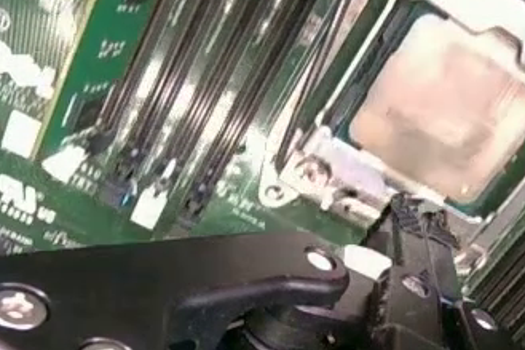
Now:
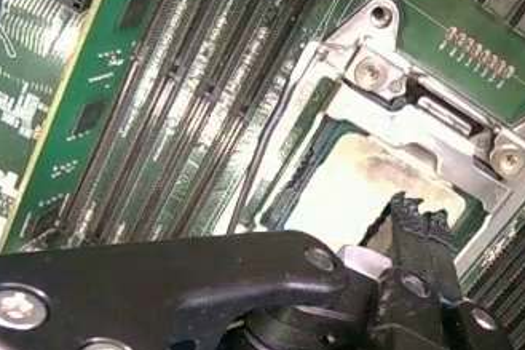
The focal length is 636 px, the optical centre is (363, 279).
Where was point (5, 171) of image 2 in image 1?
[41, 66]
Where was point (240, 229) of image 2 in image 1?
[297, 136]
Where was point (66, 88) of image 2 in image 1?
out of view
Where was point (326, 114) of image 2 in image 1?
out of view
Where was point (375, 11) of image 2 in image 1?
out of view
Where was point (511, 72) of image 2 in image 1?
out of view
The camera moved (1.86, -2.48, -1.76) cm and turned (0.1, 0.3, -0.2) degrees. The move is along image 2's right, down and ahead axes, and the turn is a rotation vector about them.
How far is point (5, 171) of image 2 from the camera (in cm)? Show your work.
Same point in image 1: (41, 66)
Lens distortion: small
With the camera's turn undone = (41, 66) rotated by (-0.1, -0.3, 0.2) degrees = (38, 66)
Parallax in y = 66 - 171 = -105 px
Pixels from centre = 66 - 279 = -213 px
Depth = (focal length * move down - pixels from centre * move ahead) / parallax = (636 * (-2.48) - (-213) * (-1.76)) / (-105) = (-1577.28 - 374.88) / (-105) = -1952.16 / (-105) = 18.6 cm
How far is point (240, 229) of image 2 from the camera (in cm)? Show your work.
Same point in image 1: (297, 136)
Lens distortion: small
With the camera's turn undone = (297, 136) rotated by (-0.1, -0.3, 0.2) degrees = (294, 137)
Parallax in y = 137 - 229 = -92 px
Pixels from centre = 137 - 279 = -142 px
Depth = (focal length * move down - pixels from centre * move ahead) / parallax = (636 * (-2.48) - (-142) * (-1.76)) / (-92) = (-1577.28 - 249.92) / (-92) = -1827.2 / (-92) = 19.9 cm
